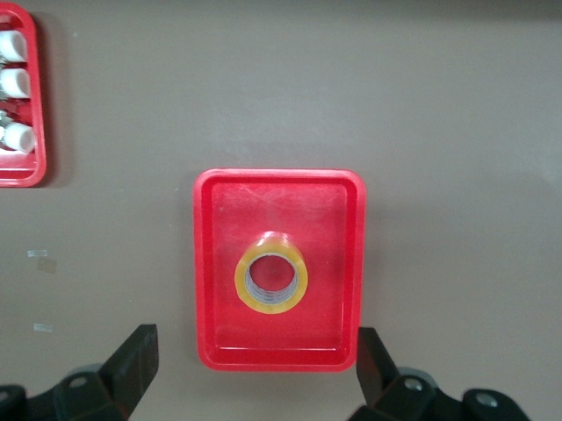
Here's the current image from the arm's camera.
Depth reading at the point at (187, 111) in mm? 532 mm.
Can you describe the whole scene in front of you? A red tray with a roll of yellow tape in it sits on a plain grey surface, between two black gripper fingers at the bottom corners. Part of another red tray, holding items with white caps, shows at the upper left. A few small scraps are stuck to the surface on the left.
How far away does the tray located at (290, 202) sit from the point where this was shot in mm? 550 mm.
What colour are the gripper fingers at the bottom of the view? Black
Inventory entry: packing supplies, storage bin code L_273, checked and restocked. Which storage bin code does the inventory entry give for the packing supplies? The storage bin code is L_273.
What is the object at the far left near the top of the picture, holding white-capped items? A red tray
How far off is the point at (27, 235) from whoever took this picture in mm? 560 mm.
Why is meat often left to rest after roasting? Resting helps the meat hold on to its juices when it is sliced.
